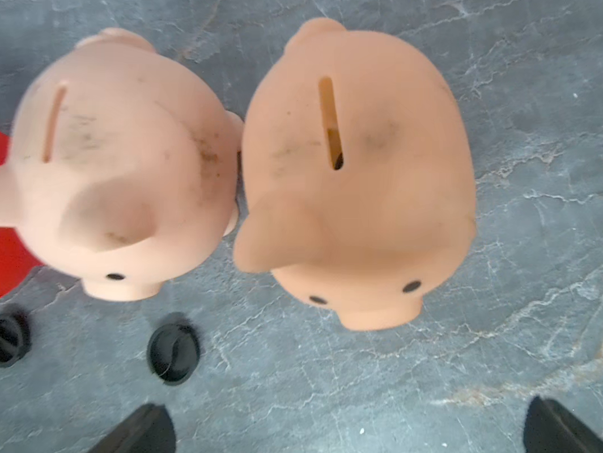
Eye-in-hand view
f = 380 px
| shift to point the gripper at the peach-tan pig | 0.2cm left, 4.0cm up |
| jaw tips to the peach-tan pig forward along the gripper's axis | 5.7cm |
